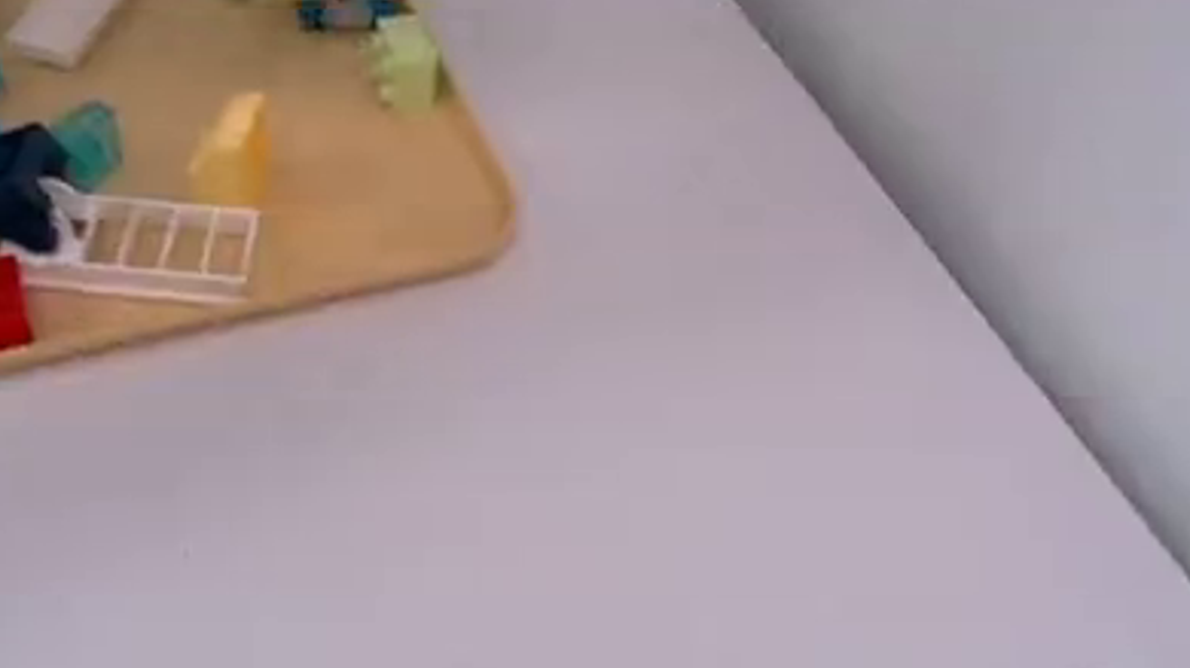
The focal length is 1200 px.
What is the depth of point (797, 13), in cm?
63.9
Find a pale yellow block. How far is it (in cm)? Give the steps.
Pixel: (233, 157)
Endpoints: (230, 102), (230, 205)
Size in pixels = 205 − 102 = 103 px
Actual size ≈ 4.4 cm
Distance from the camera = focal length × actual size / size in pixels = 1200 × 4.4 / 103 = 51.3 cm
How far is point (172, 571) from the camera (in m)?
0.407
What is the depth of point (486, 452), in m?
0.450
